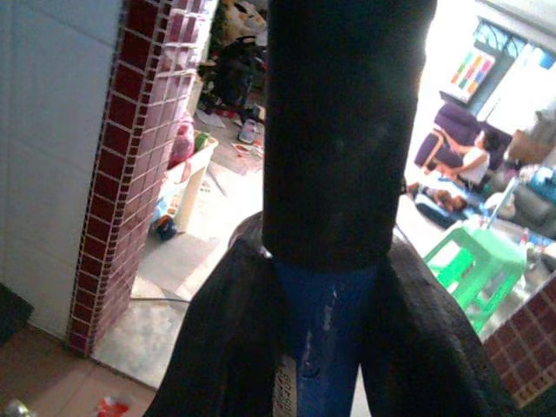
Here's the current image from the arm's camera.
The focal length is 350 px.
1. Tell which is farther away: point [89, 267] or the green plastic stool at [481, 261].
the green plastic stool at [481, 261]
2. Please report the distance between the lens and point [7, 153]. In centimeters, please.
63.1 cm
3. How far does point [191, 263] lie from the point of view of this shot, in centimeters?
119.6 cm
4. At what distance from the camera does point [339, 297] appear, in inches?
2.6 in
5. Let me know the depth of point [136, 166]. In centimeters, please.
59.9 cm
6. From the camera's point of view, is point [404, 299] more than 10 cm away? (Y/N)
N
